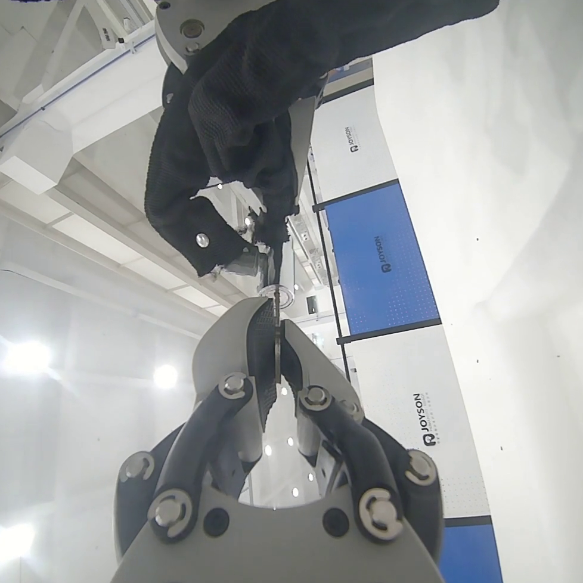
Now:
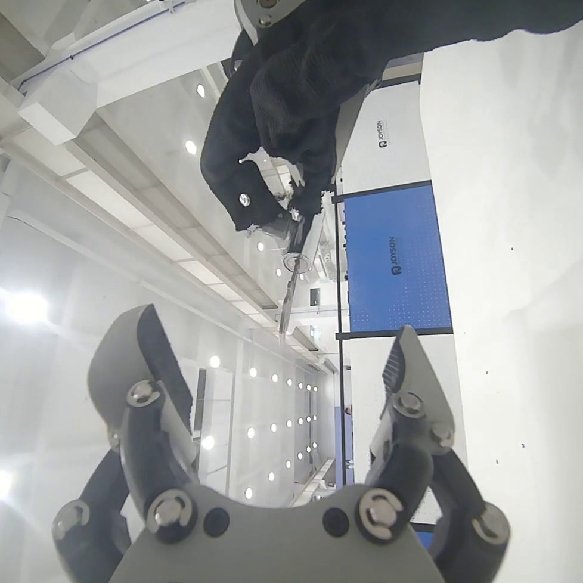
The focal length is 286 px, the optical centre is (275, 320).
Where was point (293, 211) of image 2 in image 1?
moved
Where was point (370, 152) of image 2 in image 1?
[344, 157]
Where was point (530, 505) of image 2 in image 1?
[540, 490]
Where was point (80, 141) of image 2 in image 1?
[61, 187]
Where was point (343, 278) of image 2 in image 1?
[336, 283]
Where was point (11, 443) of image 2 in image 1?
[28, 495]
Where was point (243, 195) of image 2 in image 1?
[200, 235]
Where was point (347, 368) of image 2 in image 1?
[353, 370]
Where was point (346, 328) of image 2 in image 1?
[345, 332]
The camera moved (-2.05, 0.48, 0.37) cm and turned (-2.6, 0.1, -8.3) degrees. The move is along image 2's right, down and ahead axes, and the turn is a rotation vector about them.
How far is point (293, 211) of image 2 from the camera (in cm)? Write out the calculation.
Match in image 1: it moved, so can't triangulate
Depth by eye ≈ 16.6 cm
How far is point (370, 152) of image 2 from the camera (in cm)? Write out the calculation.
Match in image 1: (344, 157)
Lens distortion: small
Without the rotation = (344, 157) rotated by (2.6, -0.1, 8.3) degrees = (370, 152)
Disparity in x = 370 − 370 = 0 px, too small to triangulate
Depth by eye ≈ 290.5 cm
